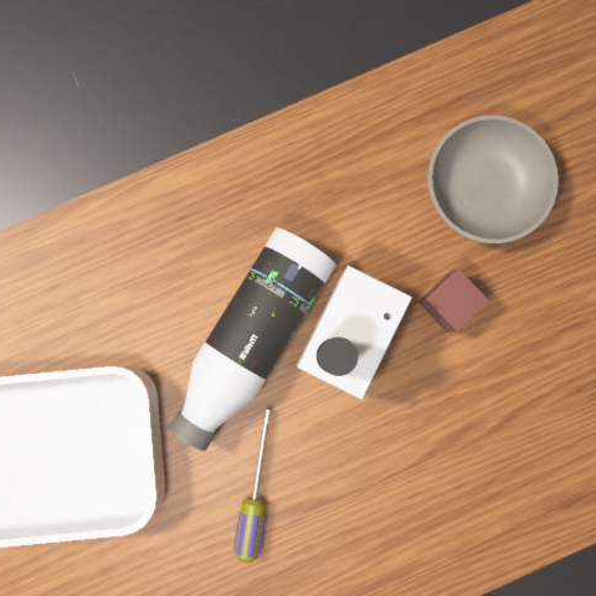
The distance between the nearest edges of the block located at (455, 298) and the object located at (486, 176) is 22 millimetres.
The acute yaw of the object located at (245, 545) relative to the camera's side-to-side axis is 82°.
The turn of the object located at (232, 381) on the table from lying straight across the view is 58°.
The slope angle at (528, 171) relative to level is 44°.
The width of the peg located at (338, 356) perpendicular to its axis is 22 millimetres.
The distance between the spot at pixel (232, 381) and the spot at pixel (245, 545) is 117 millimetres.
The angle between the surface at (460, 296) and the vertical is 90°.
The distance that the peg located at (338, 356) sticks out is 44 millimetres.
